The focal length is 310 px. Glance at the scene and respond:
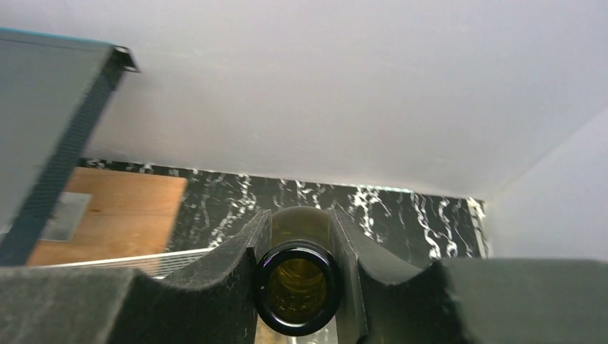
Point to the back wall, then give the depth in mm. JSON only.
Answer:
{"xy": [323, 93], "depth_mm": 511}

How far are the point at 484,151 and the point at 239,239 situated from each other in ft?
2.02

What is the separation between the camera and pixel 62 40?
0.39m

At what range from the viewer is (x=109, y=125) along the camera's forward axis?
590mm

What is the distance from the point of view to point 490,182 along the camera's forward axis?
66.8 centimetres

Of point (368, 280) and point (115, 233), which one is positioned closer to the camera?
point (368, 280)

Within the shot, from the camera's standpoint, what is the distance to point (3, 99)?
0.34 m

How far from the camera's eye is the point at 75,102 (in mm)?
347

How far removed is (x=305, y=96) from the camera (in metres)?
0.52

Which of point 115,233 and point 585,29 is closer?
point 585,29

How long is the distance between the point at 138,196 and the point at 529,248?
2.499 ft

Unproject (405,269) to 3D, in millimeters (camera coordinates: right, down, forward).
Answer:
(24, 23, 74)

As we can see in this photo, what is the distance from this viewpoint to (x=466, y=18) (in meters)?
0.40

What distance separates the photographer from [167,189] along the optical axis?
0.64 meters

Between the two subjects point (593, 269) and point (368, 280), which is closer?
point (593, 269)

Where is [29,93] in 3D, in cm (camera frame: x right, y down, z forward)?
(-31.1, -9.2, 34.7)

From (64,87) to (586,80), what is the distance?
69.0 centimetres

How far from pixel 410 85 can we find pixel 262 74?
9.20 inches

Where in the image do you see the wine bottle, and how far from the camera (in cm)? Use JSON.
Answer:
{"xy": [298, 287], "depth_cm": 11.1}

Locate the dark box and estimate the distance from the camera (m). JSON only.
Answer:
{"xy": [43, 115], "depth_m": 0.335}
